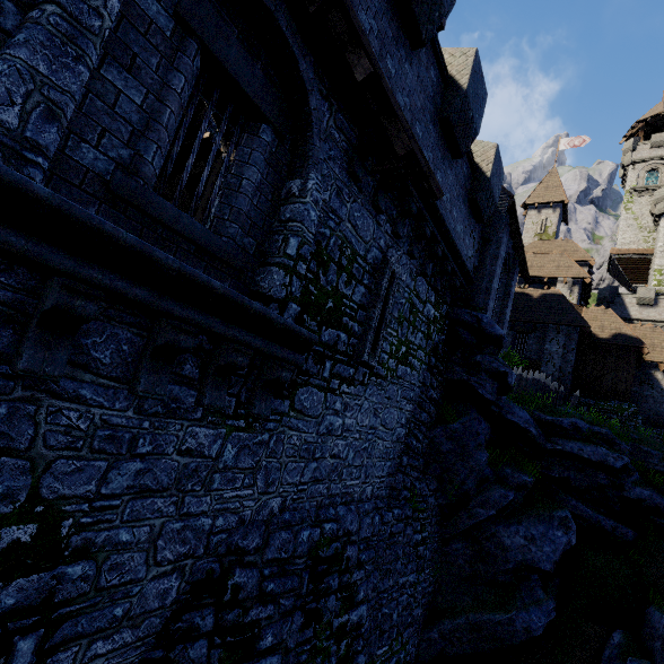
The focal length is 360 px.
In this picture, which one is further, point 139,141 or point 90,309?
point 139,141

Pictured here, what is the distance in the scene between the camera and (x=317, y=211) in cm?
566

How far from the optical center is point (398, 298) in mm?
8772

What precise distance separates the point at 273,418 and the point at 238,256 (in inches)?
99.2

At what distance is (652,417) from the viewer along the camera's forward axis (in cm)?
2444

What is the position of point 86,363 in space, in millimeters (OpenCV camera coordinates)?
(-2360, 304, 3397)

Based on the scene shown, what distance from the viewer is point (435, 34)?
7.85m

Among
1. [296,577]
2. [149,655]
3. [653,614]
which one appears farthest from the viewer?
[653,614]

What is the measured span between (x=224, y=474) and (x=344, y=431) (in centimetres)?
310

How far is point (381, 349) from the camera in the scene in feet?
27.5

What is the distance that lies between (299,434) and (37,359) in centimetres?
414

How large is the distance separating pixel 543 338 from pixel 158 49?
83.6 ft

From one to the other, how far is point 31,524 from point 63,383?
4.27 feet

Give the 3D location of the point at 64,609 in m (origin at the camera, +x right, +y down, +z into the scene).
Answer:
(-2.67, 2.78, 3.45)

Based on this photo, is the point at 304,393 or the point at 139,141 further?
the point at 304,393

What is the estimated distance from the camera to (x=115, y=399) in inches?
144

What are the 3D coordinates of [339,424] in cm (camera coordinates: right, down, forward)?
(14, 188, 727)

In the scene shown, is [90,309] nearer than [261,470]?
Yes

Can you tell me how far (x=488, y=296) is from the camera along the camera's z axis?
591 inches

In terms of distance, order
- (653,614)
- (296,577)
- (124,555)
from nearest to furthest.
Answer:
(124,555), (296,577), (653,614)

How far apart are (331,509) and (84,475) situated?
16.2 ft

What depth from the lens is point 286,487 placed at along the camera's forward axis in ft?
20.0

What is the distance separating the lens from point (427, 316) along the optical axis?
412 inches
